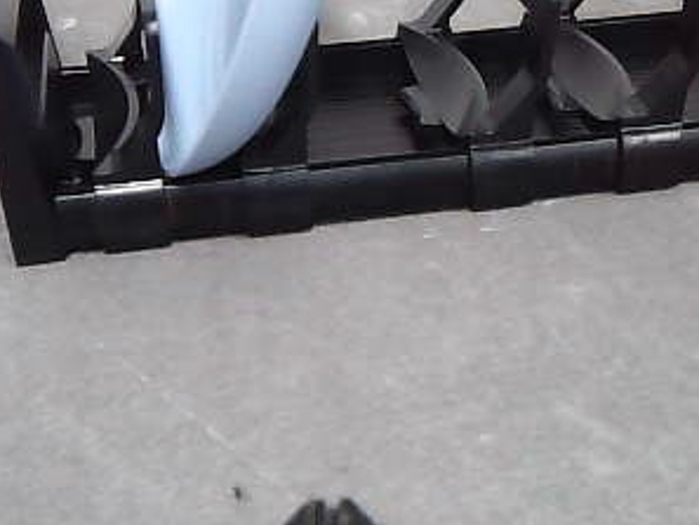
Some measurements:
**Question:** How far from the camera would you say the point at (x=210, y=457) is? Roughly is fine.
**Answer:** 28cm

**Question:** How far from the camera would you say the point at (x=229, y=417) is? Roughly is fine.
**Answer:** 30cm

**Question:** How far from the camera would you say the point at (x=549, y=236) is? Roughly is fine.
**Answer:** 37cm

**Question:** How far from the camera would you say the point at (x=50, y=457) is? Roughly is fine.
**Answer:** 28cm

